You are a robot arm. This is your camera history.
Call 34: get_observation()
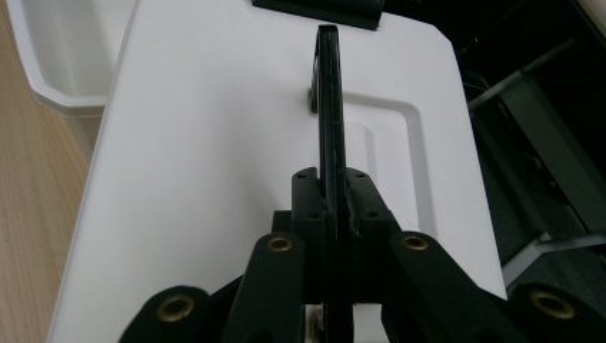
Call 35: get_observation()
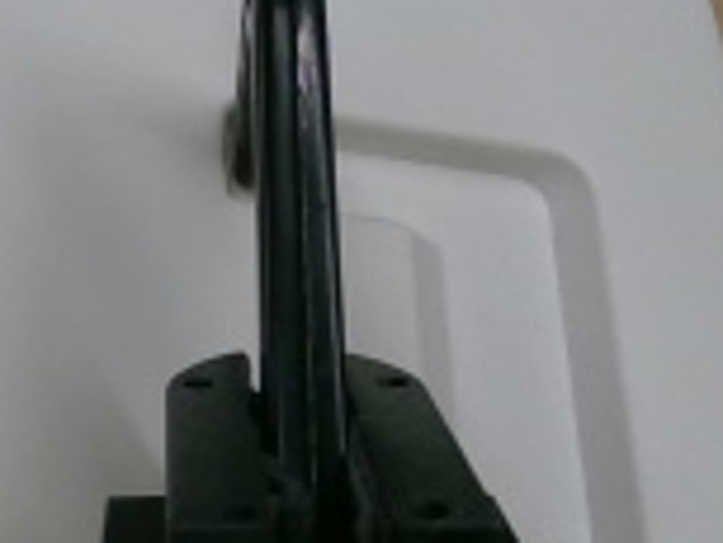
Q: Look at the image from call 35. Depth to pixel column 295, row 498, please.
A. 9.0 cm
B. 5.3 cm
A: A. 9.0 cm
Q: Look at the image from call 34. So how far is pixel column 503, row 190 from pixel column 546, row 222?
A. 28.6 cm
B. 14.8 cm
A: A. 28.6 cm
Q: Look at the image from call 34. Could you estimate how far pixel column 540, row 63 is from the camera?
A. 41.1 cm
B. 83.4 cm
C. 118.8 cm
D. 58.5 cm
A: C. 118.8 cm
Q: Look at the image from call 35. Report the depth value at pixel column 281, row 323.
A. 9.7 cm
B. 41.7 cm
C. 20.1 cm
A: A. 9.7 cm
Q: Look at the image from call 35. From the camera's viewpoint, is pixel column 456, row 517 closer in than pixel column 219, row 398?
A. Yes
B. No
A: A. Yes
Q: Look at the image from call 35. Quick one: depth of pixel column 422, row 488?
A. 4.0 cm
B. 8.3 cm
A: B. 8.3 cm
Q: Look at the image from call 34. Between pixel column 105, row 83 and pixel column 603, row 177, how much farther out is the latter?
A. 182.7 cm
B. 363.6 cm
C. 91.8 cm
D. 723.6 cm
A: C. 91.8 cm
